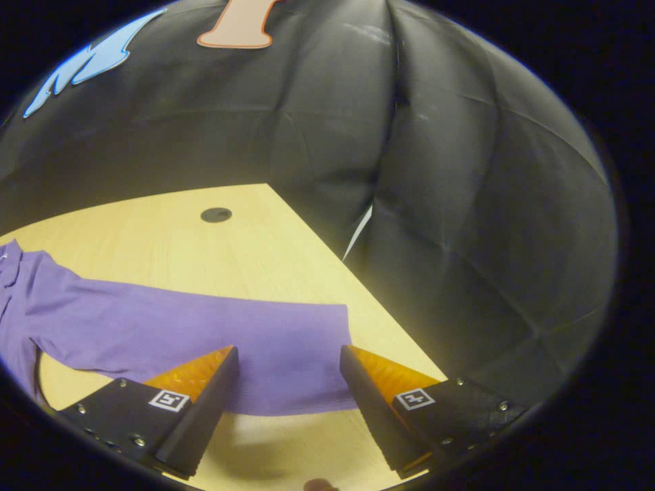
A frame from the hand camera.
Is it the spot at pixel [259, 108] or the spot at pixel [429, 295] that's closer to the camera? The spot at pixel [259, 108].
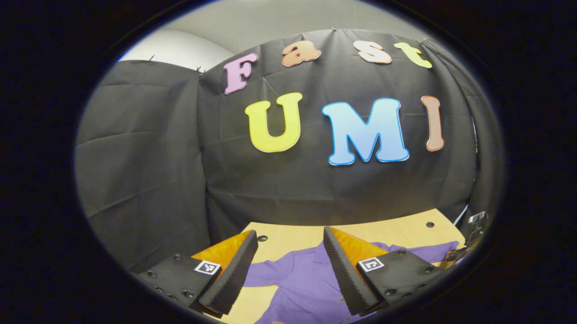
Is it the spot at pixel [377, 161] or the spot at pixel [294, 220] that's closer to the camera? The spot at pixel [377, 161].
